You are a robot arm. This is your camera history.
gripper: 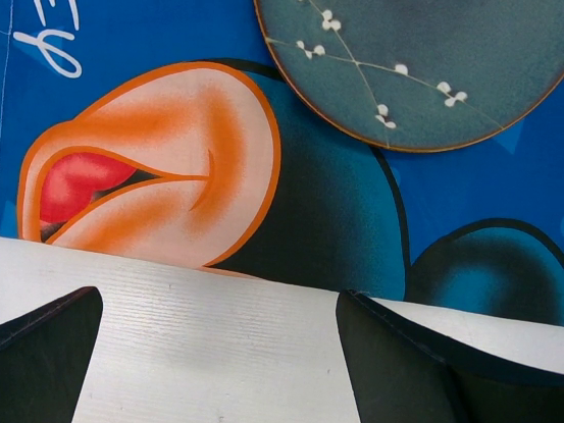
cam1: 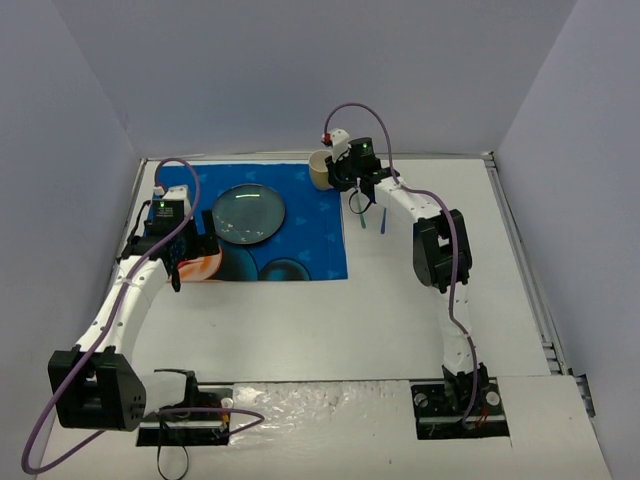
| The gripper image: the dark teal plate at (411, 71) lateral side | right |
